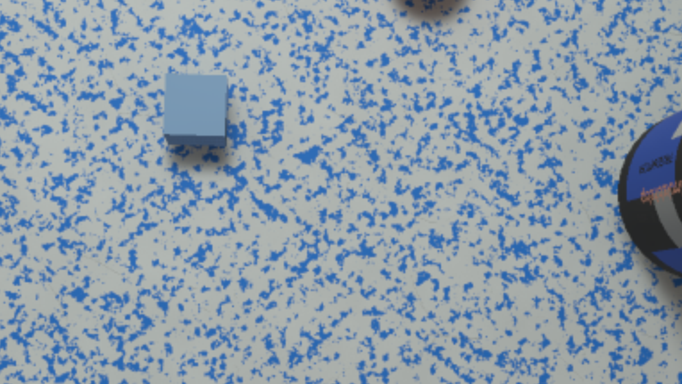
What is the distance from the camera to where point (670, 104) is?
0.53 metres

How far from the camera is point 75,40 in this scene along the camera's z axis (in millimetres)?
507

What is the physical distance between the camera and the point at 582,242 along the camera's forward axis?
1.690 feet

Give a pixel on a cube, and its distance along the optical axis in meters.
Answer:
(195, 109), 0.479 meters

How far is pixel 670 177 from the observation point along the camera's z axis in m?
0.45

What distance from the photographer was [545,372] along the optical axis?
506 millimetres
